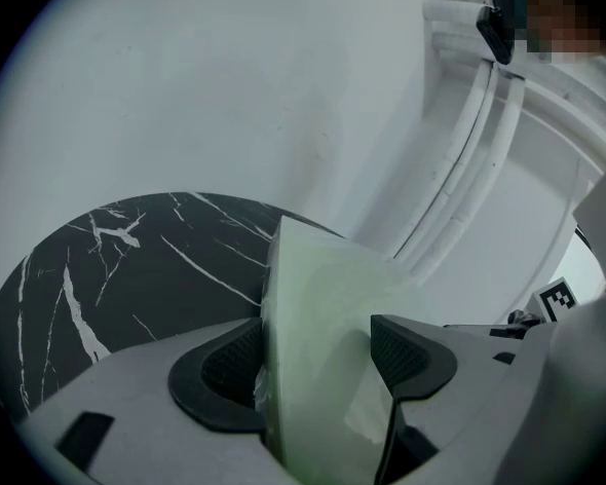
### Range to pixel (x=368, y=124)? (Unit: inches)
Estimated at 20 inches.

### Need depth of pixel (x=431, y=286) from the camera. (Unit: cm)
62 centimeters or so.

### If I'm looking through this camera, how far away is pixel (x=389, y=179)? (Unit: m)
0.83 meters, roughly.

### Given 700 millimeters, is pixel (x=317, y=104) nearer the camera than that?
Yes.

